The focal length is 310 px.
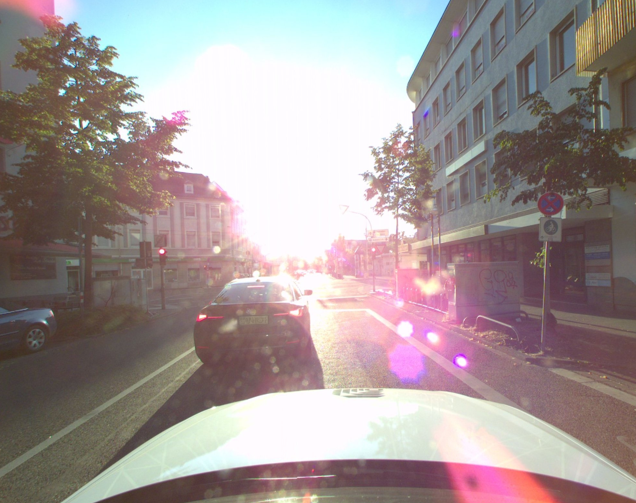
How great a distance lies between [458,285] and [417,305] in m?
4.16

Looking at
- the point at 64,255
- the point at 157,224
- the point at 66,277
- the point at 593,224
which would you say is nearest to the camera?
the point at 593,224

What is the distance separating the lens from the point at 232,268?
43.5 m

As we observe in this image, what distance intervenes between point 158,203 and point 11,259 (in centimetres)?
638

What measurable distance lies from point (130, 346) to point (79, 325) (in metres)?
3.08

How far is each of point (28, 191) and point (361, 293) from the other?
16.2 m

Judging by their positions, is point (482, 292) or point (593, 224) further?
point (593, 224)

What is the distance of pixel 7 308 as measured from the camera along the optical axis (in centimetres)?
745

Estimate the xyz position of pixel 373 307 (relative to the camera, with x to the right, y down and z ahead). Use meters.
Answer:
(2.42, 2.37, 13.04)

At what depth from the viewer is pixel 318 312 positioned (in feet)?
38.5

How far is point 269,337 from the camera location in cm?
469

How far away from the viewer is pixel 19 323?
7476 millimetres

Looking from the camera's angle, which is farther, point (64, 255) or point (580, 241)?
point (64, 255)

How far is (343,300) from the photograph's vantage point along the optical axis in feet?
53.0

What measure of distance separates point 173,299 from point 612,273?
2382cm

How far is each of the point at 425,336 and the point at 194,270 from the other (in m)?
43.2

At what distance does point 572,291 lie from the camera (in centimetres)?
1231

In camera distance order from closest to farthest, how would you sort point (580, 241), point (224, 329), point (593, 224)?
point (224, 329)
point (593, 224)
point (580, 241)

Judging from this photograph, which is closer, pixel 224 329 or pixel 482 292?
pixel 224 329

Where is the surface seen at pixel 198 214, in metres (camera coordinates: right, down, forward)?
(-14.70, -4.54, 41.92)

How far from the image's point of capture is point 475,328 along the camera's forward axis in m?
7.09

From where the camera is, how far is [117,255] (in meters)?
38.1

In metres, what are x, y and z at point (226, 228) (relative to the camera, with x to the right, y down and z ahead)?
(-11.66, -2.88, 43.16)
